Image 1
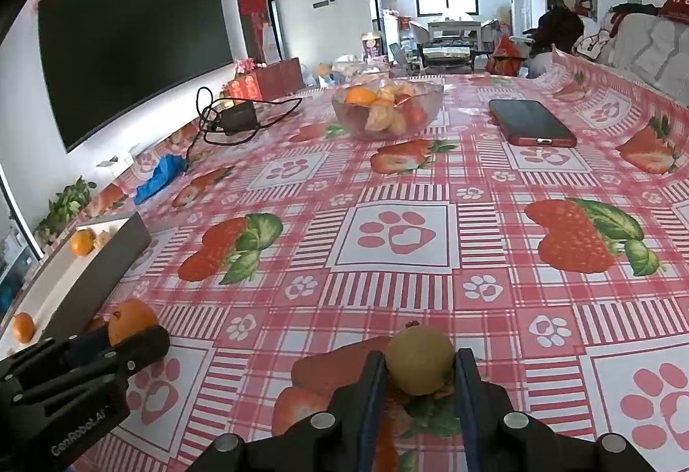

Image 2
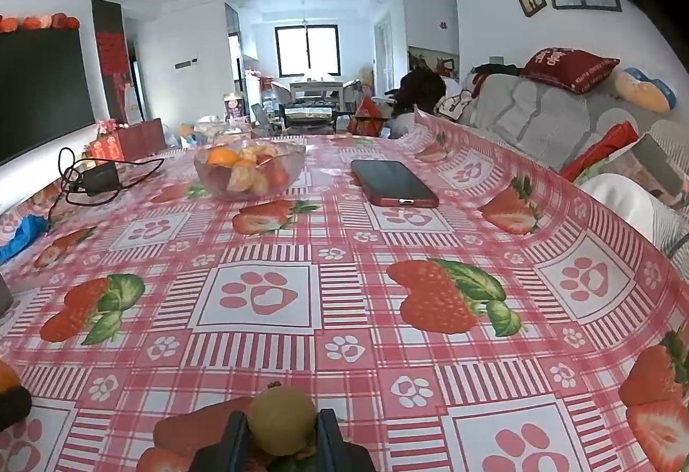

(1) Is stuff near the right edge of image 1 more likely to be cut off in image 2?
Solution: no
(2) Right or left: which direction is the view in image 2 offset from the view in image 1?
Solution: right
